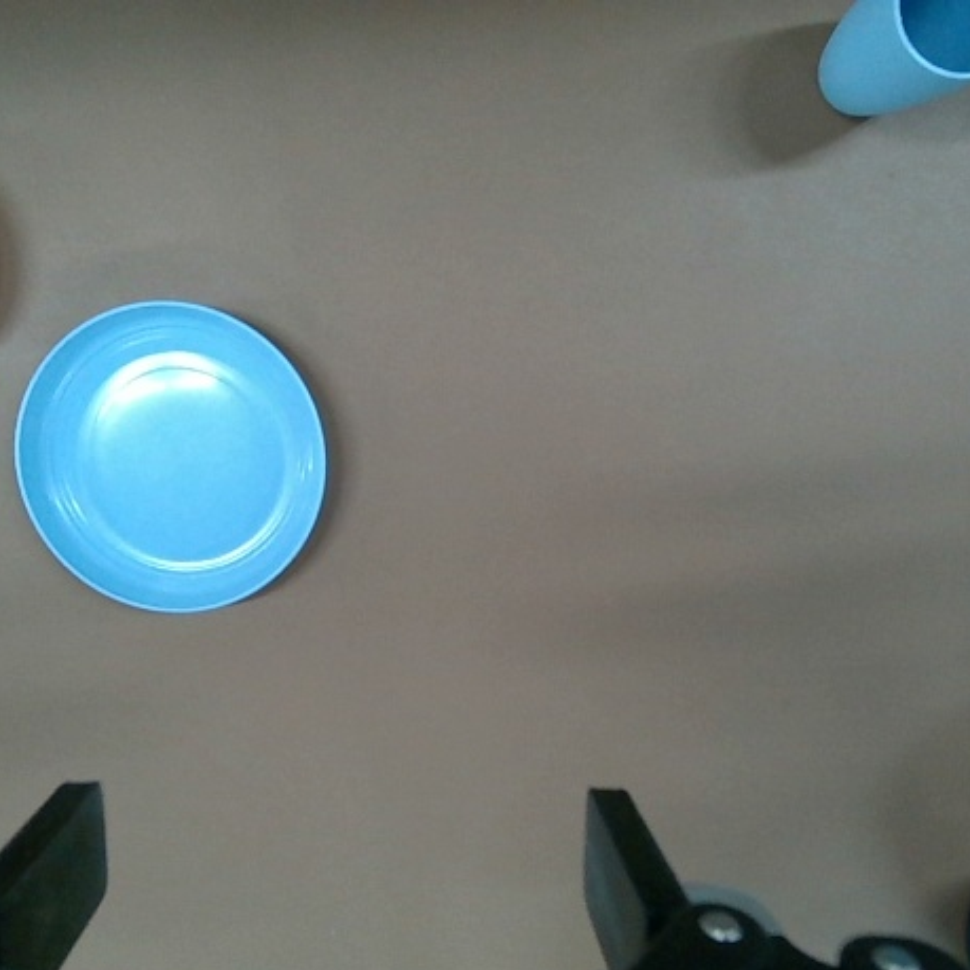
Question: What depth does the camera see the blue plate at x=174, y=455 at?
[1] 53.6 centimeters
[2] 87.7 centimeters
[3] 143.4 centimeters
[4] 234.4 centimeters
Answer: [1]

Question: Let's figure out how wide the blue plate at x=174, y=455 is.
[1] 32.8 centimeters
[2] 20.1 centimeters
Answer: [2]

